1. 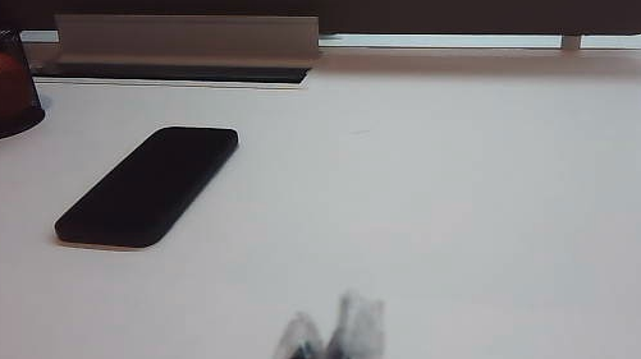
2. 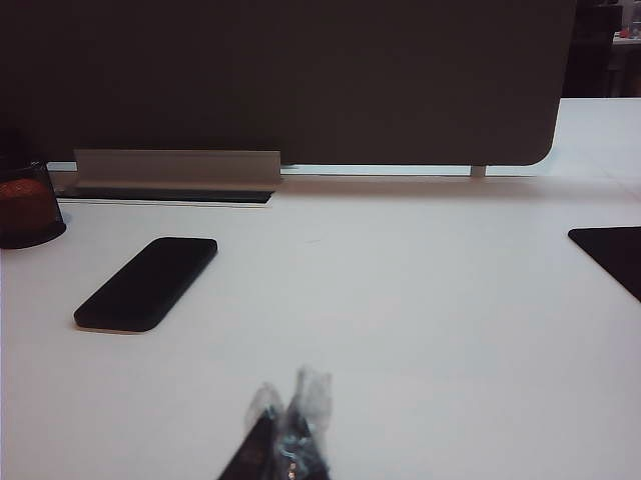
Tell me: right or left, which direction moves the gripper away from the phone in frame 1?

right

